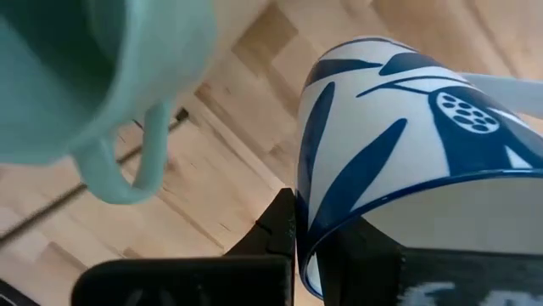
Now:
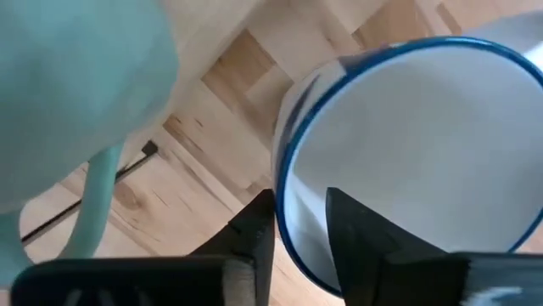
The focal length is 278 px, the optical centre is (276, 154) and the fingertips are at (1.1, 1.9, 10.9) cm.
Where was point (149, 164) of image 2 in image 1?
[181, 130]
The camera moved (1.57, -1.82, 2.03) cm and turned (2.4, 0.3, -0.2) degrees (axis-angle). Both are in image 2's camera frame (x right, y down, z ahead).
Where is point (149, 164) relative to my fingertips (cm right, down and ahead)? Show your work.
In image 1: (181, 130)
Lens distortion: small
With the camera's turn undone = (181, 130) rotated by (-2.4, -0.3, 0.2) degrees = (180, 141)
Disparity in x = 180 - 149 = 31 px
Pixels from centre = 180 - 276 = -96 px
Depth = (focal length * move right - pixels from centre * move ahead) / disparity = (278 * 1.57 - (-96) * 2.03) / 31 = (436.46 - (-194.88)) / 31 = 631.34 / 31 = 20.4 cm
Right of the camera = (x - centre x) * depth / focal length = (149 - 276) * 20.4 / 278 = -9.3 cm
Down from the camera = (y - centre y) * depth / focal length = (164 - 154) * 20.4 / 278 = 0.7 cm
Offset = (right, down, depth) - fingertips = (-9.3, 0.7, 20.4) - (1.1, 1.9, 10.9) = (-10.4, -1.2, 9.5) cm
Would the fingertips close on that exact spot? no
